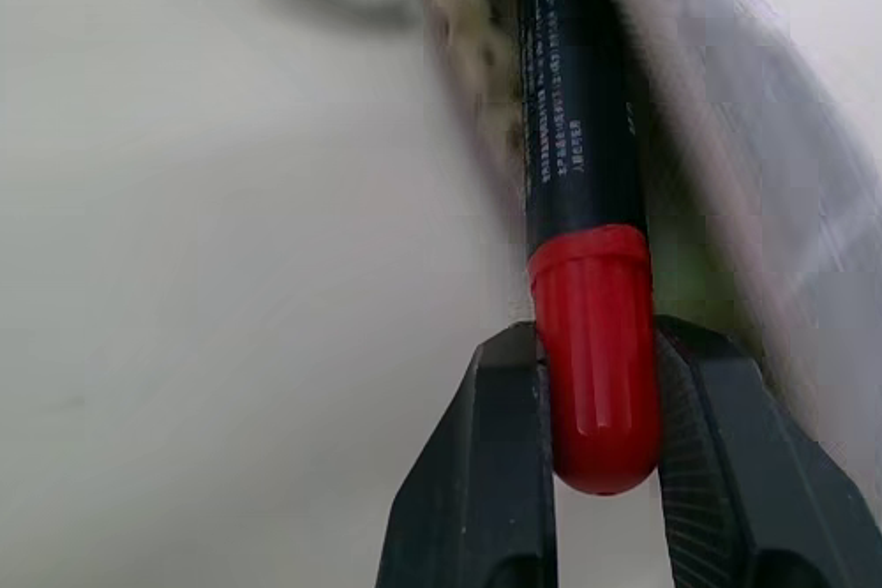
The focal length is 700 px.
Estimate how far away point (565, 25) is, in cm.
10.7
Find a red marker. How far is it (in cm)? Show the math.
Pixel: (590, 255)
Opposite edges: (529, 188), (639, 178)
Size in the image = √((639 − 529)² + (188 − 178)²) = 110 px
Actual size ≈ 1.6 cm
Depth = focal length × actual size ÷ size in the image = 700 × 1.6 ÷ 110 = 10.2 cm
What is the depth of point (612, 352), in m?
0.088
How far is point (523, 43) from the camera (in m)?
0.111
